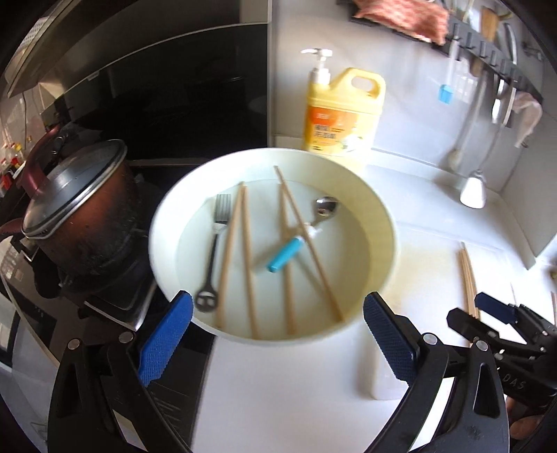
[INFO] camera-to-surface at (273, 169) distance: 347 mm.
[INFO] camera range to the surface at (357, 397): 169 mm.
[INFO] closest between the surface at (411, 131) and the surface at (437, 244): The surface at (437, 244).
[INFO] nearest to cam (the surface at (301, 288)|the surface at (318, 231)): The surface at (301, 288).
[INFO] the surface at (248, 247) observed depth: 265 mm.
[INFO] distance the surface at (411, 131) to the surface at (273, 169): 344 mm.
[INFO] spatial distance the surface at (357, 397) to the surface at (318, 231): 218 mm.
